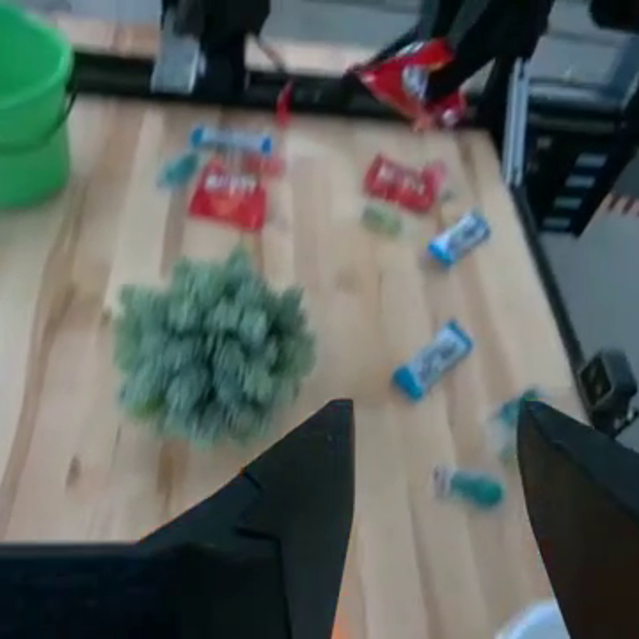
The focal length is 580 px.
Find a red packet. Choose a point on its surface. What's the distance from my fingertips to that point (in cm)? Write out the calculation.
Where the fingertips would meet: at (440, 425), depth ≈ 11.0 cm
Red packet: at (229, 197), depth ≈ 62.3 cm
Ahead = object depth - fingertip depth = 62.3 - 11.0 = 51.3 cm
Right of the fingertips ≈ -18.0 cm
Down from the fingertips ≈ -15.7 cm
Distance = sqrt(ahead^2 + right^2 + down^2) = sqrt(51.3^2 + (-18.0)^2 + (-15.7)^2) = 56.6 cm
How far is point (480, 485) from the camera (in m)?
0.480
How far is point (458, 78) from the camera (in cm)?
32.3
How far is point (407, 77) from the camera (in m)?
0.313
